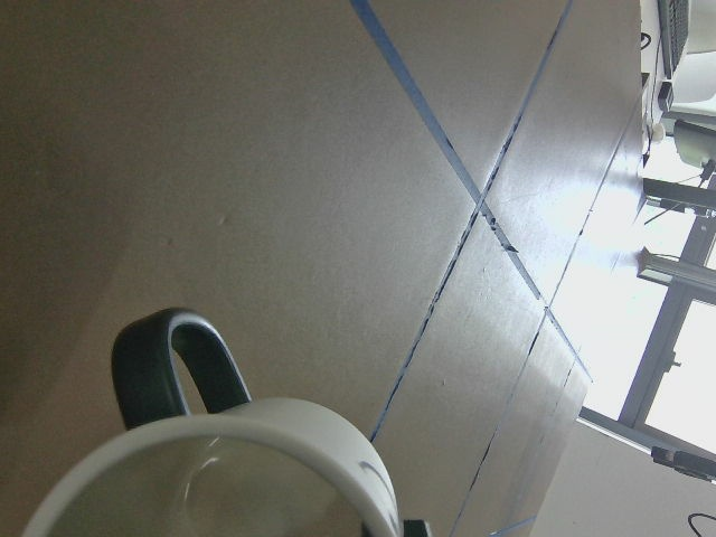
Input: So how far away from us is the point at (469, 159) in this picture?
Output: Around 43.5cm
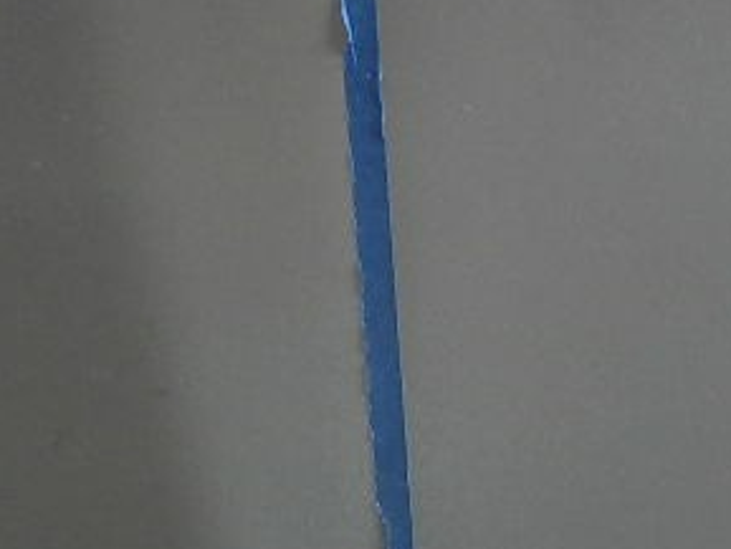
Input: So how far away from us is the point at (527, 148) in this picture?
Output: Around 30.6cm
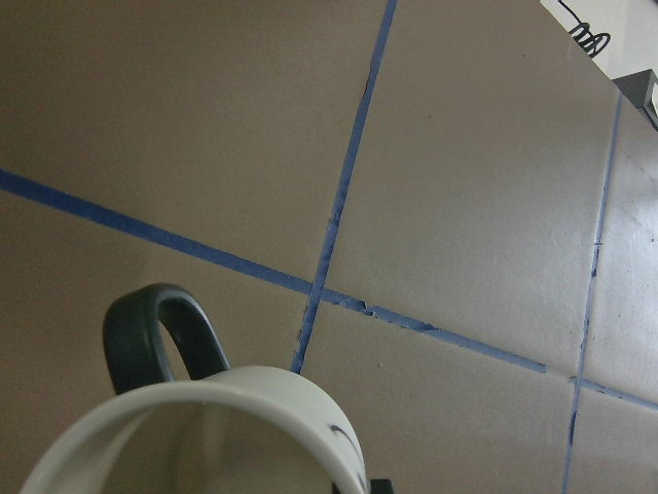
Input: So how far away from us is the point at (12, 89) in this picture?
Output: Around 26.0cm
